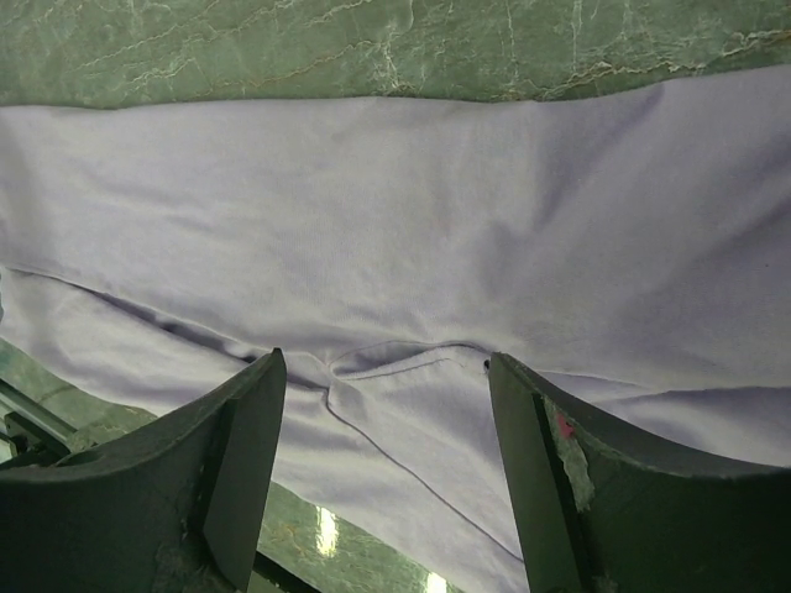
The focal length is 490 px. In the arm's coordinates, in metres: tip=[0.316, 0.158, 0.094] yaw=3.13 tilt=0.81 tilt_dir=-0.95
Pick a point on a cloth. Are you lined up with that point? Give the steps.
Cloth: pixel (393, 241)
Spot straight below the gripper: (481, 307)
Offset right in the image ≈ -0.043 m
Offset up in the image ≈ 0.026 m
Image right, in the arm's axes = (cos(yaw), sin(yaw)) = (cos(3.13), sin(3.13)) = (-1.000, 0.012)
Image up, in the arm's axes = (-sin(yaw), cos(yaw)) = (-0.012, -1.000)
Move = offset right · image right + offset up · image up = -0.043 · (-1.000, 0.012) + 0.026 · (-0.012, -1.000) = (0.043, -0.027) m
Target = tip + move = (0.316, 0.158) + (0.043, -0.027) = (0.359, 0.131) m
Distance to move = √(0.043² + (-0.027)²) = 0.051 m
Lined up (within 0.02 m)? 0.051 ≥ 0.02, so no
